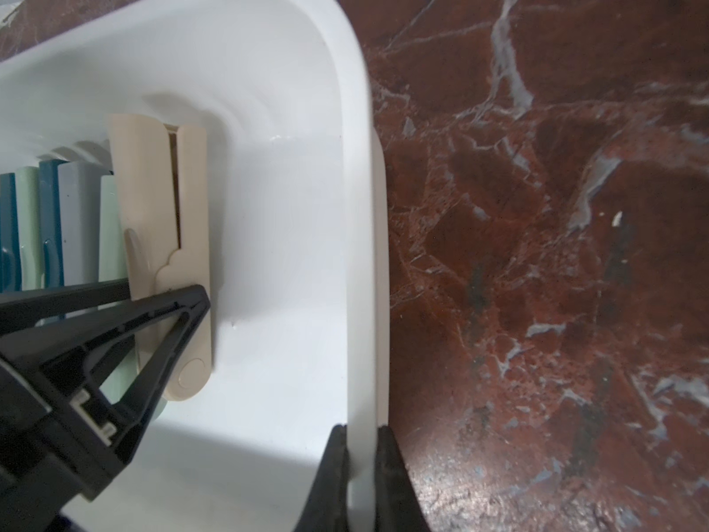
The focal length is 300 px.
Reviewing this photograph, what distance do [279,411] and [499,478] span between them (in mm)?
114

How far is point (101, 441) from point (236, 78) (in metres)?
0.15

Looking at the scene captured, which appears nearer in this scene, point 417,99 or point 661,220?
point 661,220

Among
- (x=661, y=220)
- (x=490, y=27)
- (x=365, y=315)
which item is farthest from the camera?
(x=490, y=27)

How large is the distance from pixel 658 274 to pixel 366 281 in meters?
0.12

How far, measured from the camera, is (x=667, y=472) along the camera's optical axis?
0.11 meters

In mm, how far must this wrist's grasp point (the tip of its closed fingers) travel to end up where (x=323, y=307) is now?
74

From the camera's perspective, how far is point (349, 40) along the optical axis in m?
0.08

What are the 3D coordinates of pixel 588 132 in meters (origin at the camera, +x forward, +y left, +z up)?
(0.121, -0.096, 0.051)

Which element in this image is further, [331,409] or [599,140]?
[331,409]

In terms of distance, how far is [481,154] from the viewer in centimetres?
13.6

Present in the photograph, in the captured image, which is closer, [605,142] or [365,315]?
[365,315]

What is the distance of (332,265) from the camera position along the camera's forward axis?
0.517ft

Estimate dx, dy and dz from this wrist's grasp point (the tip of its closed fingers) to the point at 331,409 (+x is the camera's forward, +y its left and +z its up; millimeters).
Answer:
(62, 14, -19)

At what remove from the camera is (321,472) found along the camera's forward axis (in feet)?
0.24

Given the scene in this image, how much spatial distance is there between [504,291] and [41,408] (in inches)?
6.88

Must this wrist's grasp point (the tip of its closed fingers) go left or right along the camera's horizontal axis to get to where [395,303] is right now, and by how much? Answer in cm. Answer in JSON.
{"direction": "right", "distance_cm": 1.8}

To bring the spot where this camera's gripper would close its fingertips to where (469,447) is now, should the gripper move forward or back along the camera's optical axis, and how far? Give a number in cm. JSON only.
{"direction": "forward", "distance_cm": 4.4}

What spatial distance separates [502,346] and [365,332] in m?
0.09

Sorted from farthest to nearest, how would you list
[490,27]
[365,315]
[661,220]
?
[490,27]
[661,220]
[365,315]

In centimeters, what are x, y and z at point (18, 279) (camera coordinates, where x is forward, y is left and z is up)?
(18.5, 20.5, -0.8)

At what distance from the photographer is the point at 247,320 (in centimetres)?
17.5

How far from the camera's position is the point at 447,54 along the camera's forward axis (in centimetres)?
14.1

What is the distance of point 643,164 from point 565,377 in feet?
0.28

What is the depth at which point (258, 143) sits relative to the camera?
170mm

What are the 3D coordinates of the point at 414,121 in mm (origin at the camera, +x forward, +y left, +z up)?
(147, -30, 66)

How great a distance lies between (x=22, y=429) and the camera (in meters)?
0.09
